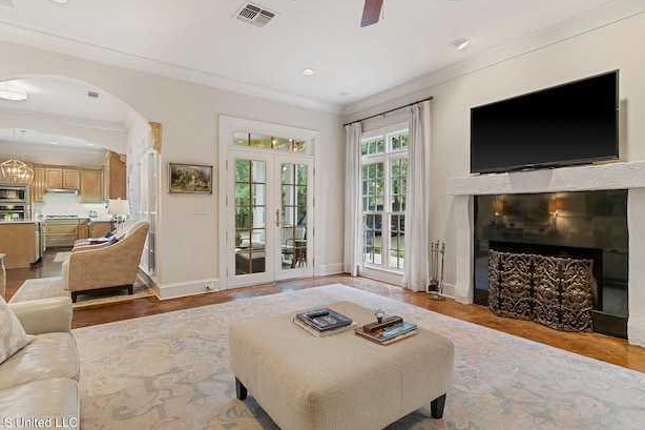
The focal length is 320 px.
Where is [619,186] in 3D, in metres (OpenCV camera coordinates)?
(2.62, -0.25, 2.85)

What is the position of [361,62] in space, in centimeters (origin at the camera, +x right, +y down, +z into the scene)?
(51, -198, 420)

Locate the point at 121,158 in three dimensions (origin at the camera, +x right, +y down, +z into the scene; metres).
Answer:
(-4.61, -1.30, 7.33)

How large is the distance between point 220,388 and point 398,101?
15.1 feet

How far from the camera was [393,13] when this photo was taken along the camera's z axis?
10.2 feet

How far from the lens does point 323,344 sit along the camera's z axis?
1.73 m

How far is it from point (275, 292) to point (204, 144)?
2.35 meters

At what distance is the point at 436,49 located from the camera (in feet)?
12.7

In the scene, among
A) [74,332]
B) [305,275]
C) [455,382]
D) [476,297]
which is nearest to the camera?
[455,382]

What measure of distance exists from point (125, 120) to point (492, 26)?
6527 mm

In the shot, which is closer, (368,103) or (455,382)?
(455,382)

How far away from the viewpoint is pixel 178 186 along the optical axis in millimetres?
4327

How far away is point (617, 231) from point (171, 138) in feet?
16.7

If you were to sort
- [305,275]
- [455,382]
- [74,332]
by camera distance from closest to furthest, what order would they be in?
[455,382] → [74,332] → [305,275]

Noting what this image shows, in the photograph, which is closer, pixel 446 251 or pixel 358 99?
pixel 446 251

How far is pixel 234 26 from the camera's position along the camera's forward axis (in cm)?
334

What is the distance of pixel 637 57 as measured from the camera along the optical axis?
292 cm

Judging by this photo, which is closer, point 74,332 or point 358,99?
point 74,332

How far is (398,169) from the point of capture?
17.2 feet

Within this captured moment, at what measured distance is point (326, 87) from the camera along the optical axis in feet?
16.6

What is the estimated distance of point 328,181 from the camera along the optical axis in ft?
19.4

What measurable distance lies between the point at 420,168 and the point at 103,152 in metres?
9.66

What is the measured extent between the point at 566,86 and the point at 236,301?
4.34 metres
